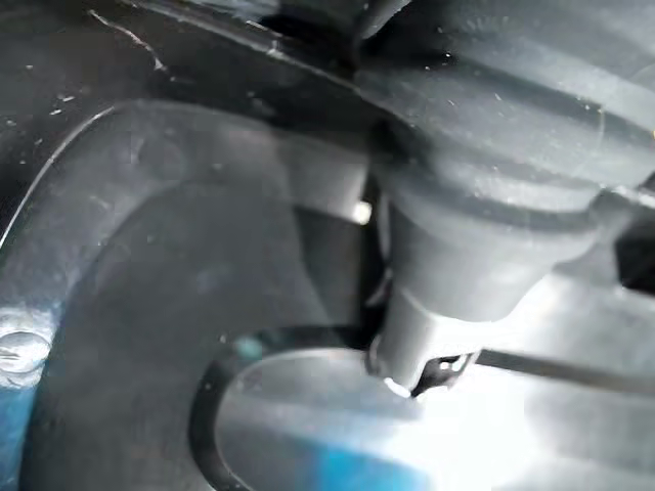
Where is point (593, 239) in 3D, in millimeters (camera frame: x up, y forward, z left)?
(3, 72, -59)

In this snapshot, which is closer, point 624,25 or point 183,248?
point 624,25

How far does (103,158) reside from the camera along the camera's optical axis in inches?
4.03

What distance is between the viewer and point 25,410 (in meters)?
0.10

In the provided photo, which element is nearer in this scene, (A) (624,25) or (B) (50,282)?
(A) (624,25)

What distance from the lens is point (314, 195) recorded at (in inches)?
4.34

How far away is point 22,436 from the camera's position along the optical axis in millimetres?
113

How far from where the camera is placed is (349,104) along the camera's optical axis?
91 mm

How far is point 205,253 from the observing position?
0.11 meters

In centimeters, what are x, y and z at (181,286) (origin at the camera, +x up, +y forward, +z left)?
(-1.1, 10.9, 5.4)

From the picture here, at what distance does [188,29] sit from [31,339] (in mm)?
102

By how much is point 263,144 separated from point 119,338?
8.3 centimetres

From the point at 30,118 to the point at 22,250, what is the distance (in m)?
0.04

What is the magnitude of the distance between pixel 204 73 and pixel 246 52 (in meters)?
0.02

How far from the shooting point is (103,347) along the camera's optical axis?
4.19 inches

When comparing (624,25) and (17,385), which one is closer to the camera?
(624,25)

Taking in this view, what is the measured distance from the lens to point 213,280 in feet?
0.37

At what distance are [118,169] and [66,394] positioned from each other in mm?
78

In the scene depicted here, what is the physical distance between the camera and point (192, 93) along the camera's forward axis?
0.10m

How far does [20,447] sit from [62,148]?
11.2 centimetres

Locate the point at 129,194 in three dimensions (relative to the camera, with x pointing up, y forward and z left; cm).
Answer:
(2.0, 10.6, 7.0)
